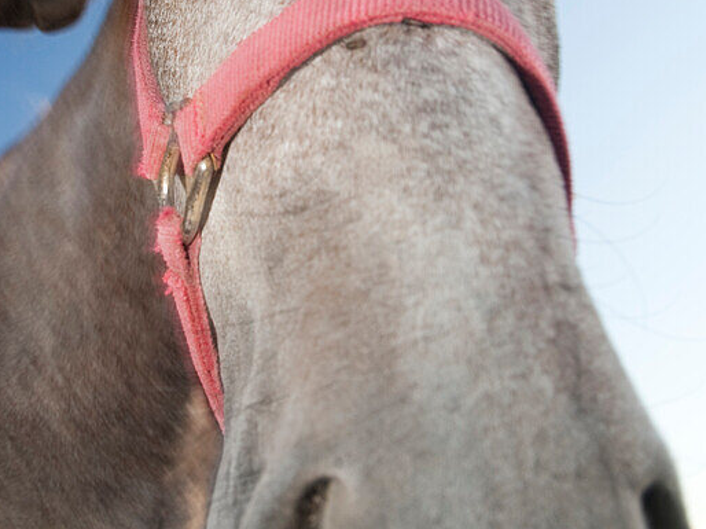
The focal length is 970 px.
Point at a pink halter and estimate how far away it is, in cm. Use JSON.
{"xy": [263, 79], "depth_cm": 43.7}
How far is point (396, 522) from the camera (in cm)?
32.6
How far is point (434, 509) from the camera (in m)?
0.323
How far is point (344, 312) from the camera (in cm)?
37.0
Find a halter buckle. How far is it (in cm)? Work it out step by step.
Position in the image: (190, 186)
Endpoints: (173, 133), (195, 238)
Apparent span = √((195 - 173)² + (238 - 133)²) = 107 px
True span ≈ 5.3 cm
Distance = focal length × true span / apparent span = 970 × 5.3 / 107 = 48.0 cm
